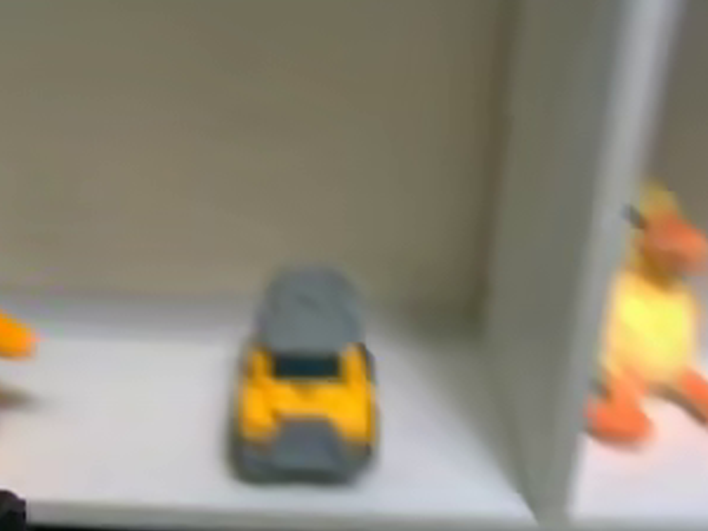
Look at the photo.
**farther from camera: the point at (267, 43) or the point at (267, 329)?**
the point at (267, 43)

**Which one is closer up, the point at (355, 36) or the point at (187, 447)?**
the point at (187, 447)

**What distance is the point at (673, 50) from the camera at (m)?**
0.386 m

